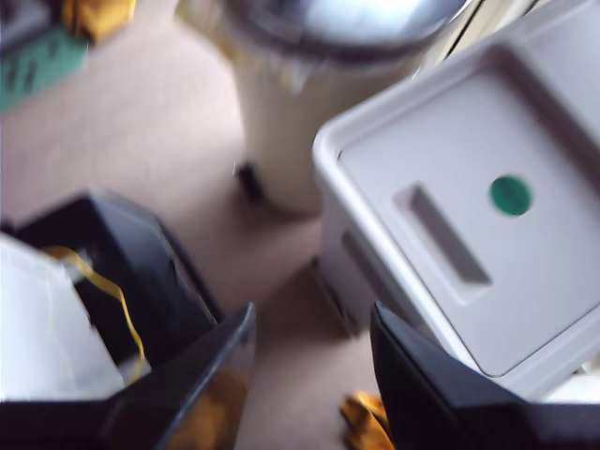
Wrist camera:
<question>Depth reading at the spot at pixel x=411, y=83 in mm? Answer in JSON.</question>
<answer>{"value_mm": 369}</answer>
<question>Camera distance of the spot at pixel x=85, y=81 in mm? Answer in JSON.</question>
<answer>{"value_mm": 1083}</answer>
<question>distance camera the spot at pixel x=154, y=247
Use mm. Answer in JSON.</question>
<answer>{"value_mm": 885}</answer>
<question>Estimate the distance that separates the spot at pixel x=154, y=247 and the spot at pixel x=85, y=81. Use mm. Answer in JSON.</question>
<answer>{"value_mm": 517}</answer>
